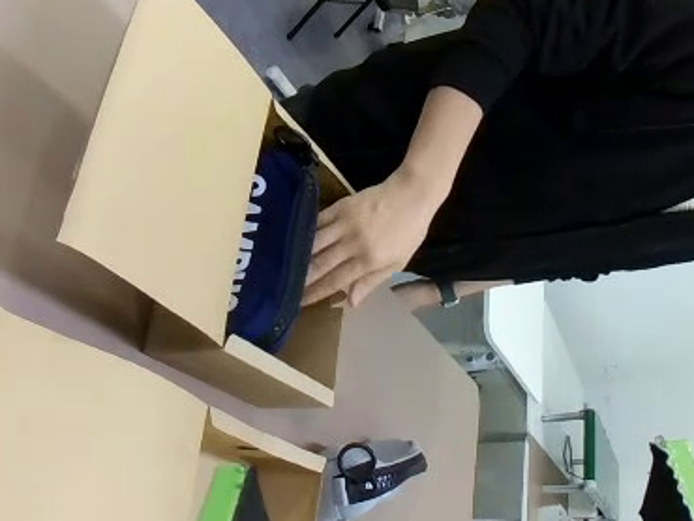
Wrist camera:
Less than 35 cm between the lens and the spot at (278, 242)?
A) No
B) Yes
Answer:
A
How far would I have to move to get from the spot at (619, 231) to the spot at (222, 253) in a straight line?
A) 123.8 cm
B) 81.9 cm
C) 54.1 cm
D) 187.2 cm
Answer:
C
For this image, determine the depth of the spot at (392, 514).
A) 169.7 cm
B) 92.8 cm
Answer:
B
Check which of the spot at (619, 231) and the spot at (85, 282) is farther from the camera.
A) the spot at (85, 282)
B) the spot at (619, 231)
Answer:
B
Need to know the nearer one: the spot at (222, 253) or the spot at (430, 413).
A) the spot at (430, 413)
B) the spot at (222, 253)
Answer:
B
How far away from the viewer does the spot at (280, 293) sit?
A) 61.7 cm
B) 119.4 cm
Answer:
A
